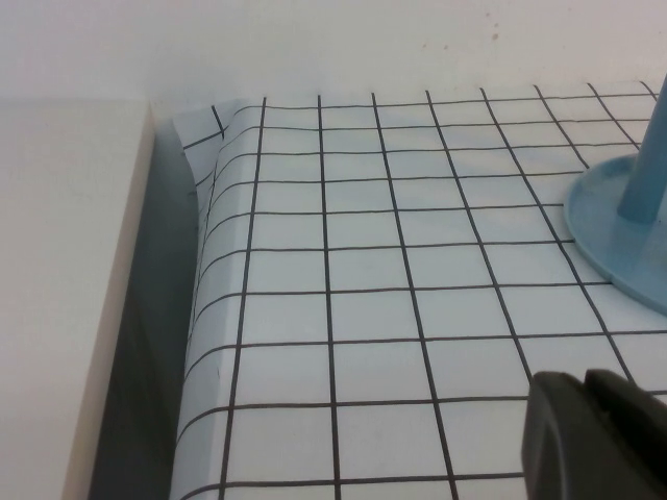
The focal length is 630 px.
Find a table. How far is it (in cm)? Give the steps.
Pixel: (344, 302)
Edge pixels: (196, 290), (617, 290)
Size in the image = 617 - 196 = 421 px
True size ≈ 25.1 cm
Depth = focal length × true size / size in the image = 630 × 25.1 / 421 = 37.6 cm
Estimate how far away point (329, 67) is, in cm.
56.5
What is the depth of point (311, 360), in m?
0.328
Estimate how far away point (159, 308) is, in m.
0.690
